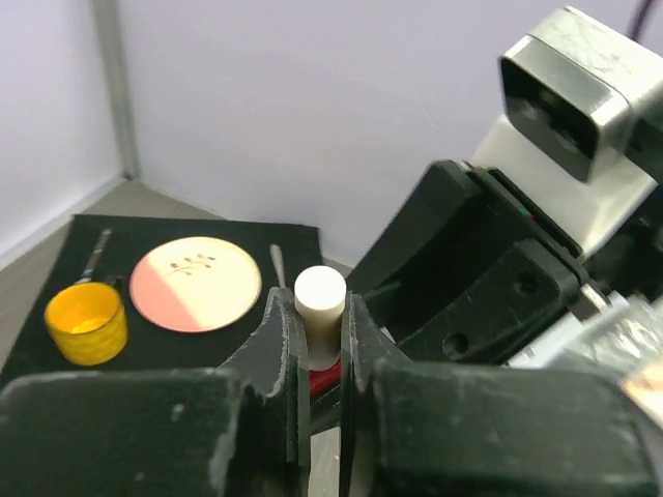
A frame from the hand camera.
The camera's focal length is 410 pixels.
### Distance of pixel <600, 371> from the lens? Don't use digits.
seventy-five centimetres

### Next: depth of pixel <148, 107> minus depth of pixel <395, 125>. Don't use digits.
thirteen centimetres

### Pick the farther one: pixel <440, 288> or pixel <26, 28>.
pixel <26, 28>

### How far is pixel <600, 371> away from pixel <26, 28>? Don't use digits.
one hundred eleven centimetres

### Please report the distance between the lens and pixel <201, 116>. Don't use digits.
seventy-seven centimetres

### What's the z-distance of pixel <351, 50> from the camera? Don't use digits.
sixty-one centimetres

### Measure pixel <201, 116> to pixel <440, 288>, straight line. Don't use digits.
seventy-one centimetres

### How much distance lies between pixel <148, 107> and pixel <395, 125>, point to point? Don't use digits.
forty-nine centimetres

